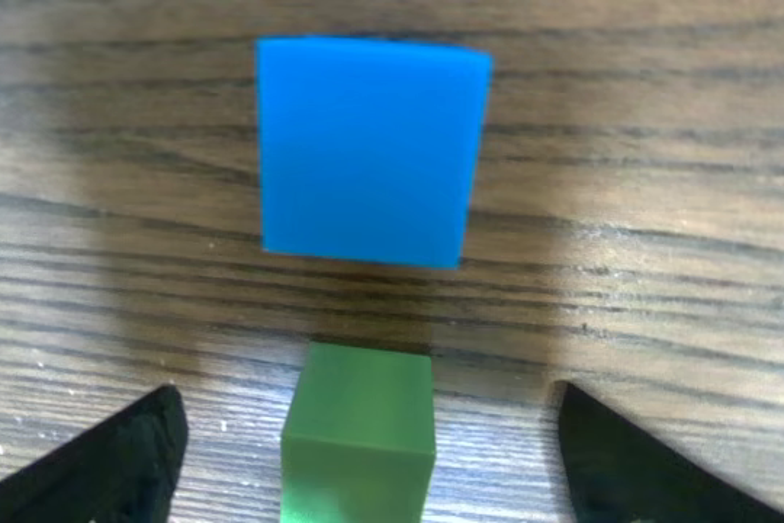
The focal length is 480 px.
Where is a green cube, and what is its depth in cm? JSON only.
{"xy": [360, 427], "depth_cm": 8.1}
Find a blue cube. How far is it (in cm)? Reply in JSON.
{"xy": [373, 153], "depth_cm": 5.7}
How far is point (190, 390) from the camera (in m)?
0.11
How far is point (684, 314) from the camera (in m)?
0.09
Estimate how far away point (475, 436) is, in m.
0.11
